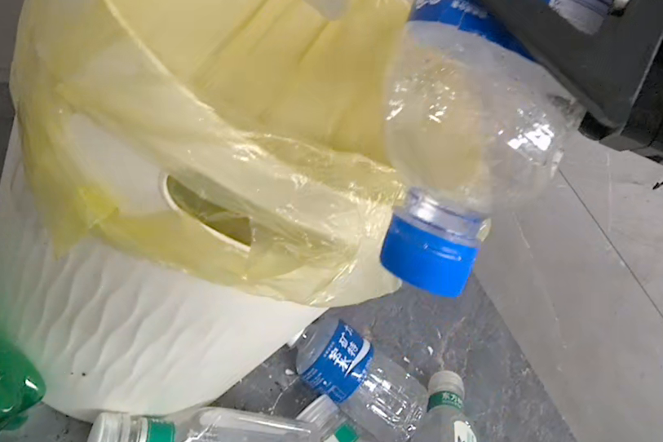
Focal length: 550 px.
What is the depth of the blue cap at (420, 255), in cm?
16.1
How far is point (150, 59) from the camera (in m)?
0.21
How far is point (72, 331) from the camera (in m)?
0.32
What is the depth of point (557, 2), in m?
0.15
